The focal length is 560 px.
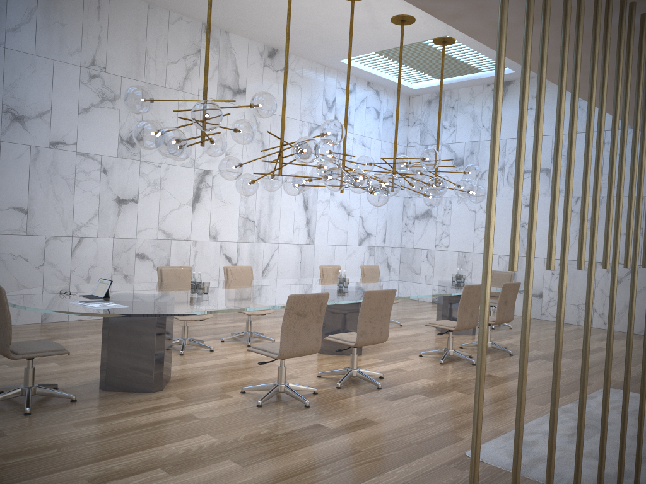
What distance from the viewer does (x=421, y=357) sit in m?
7.15

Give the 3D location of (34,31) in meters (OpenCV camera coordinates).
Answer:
(-3.98, -2.90, 7.72)

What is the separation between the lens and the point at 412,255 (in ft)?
44.8

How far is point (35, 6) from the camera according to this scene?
7709 mm

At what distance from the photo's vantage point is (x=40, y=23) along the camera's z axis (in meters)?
7.77

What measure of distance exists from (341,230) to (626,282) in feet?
18.5

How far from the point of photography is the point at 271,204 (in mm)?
10891

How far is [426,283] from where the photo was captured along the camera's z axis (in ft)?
28.2

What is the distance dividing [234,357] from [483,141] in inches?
325

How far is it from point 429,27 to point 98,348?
7019 millimetres

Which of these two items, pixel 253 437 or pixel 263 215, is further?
pixel 263 215

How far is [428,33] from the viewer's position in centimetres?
947

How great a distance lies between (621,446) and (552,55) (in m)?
1.86

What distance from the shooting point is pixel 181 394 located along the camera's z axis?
503 cm

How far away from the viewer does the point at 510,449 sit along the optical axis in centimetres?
413

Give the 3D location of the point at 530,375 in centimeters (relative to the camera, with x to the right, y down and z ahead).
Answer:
(242, 156, 651)

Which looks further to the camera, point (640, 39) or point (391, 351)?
point (391, 351)

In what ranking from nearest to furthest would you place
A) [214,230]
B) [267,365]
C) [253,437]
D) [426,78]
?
1. [253,437]
2. [267,365]
3. [214,230]
4. [426,78]

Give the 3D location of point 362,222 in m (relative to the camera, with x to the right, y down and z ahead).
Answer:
(0.90, -0.46, 12.83)

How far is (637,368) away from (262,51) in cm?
808

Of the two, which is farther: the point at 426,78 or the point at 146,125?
the point at 426,78

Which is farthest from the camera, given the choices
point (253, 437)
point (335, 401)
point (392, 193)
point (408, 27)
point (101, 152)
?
point (408, 27)

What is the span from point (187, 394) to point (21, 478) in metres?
1.85
